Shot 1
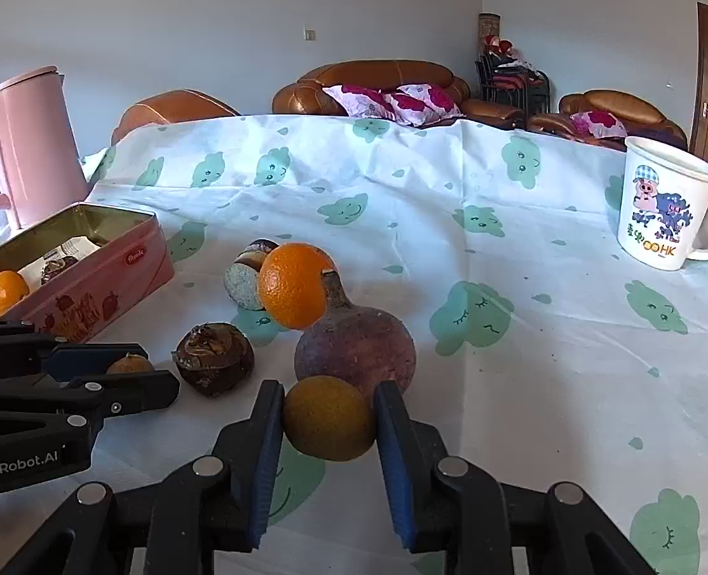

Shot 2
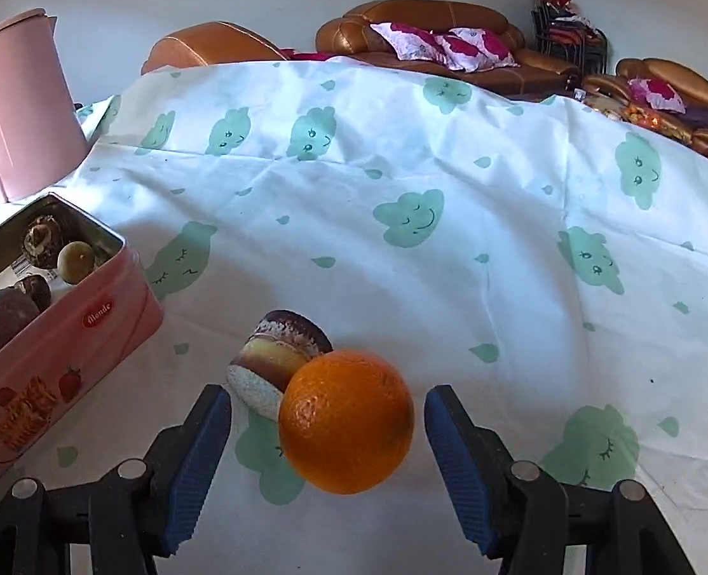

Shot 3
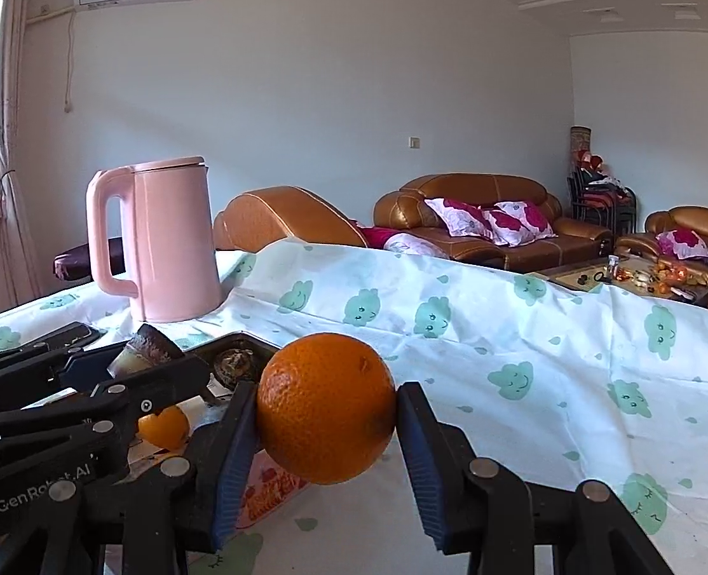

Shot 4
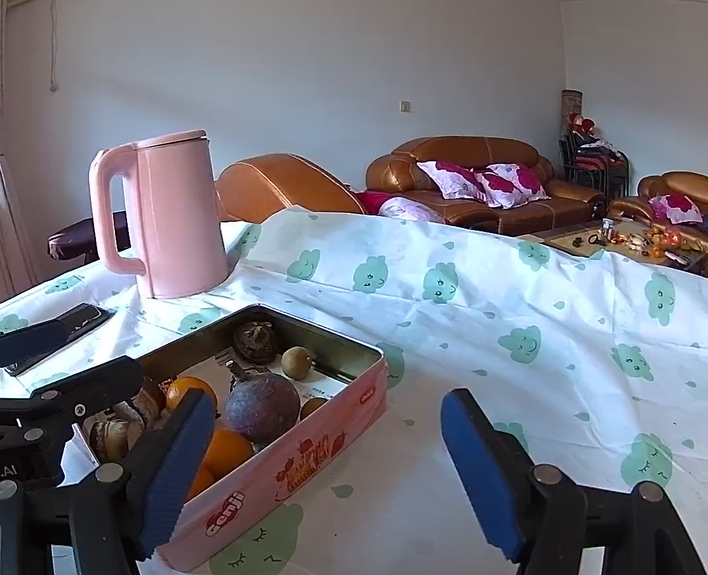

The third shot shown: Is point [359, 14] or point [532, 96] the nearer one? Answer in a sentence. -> It's point [359, 14].
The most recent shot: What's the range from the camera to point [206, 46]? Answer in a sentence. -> It's 200.9 cm away.
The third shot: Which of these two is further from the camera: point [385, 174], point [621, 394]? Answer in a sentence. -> That would be point [385, 174].
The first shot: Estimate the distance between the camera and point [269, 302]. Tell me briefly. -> 20.1 cm, roughly.
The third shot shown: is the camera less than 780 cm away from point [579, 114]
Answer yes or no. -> yes
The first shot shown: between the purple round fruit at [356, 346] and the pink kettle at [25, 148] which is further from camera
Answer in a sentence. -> The pink kettle lies farther out.
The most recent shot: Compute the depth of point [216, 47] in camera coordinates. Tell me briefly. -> Approximately 203.9 cm.
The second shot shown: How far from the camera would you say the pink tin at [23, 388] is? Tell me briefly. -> Roughly 11.9 cm.
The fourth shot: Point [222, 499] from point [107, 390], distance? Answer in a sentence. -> They're about 8.2 cm apart.
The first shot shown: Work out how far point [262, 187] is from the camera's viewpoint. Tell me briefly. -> Estimated at 41.1 cm.
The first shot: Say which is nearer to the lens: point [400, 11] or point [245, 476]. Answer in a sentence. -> Point [245, 476] is in front.
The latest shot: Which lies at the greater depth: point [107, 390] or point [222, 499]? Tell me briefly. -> Probably point [222, 499].
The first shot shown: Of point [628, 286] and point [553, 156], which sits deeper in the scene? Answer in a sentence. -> Point [553, 156], it's more distant.
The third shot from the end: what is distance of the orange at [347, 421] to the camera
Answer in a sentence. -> It's 10.6 cm away.
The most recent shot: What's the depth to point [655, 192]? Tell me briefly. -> Somewhere near 288.6 cm.
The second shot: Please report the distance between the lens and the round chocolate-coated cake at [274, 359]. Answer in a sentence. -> It's about 13.3 cm away.
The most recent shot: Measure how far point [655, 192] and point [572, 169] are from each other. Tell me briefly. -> About 97.6 cm.
